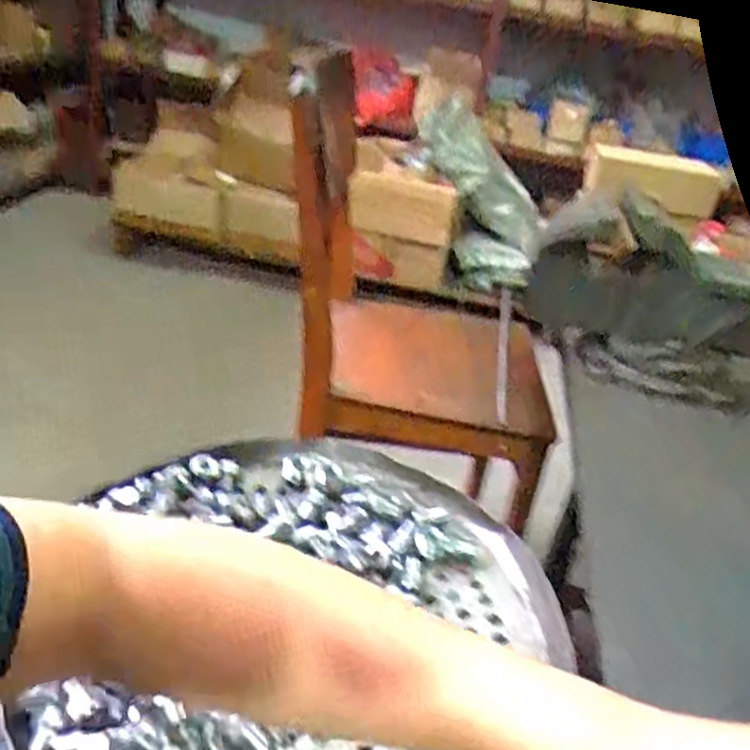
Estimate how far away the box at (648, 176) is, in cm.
97.6
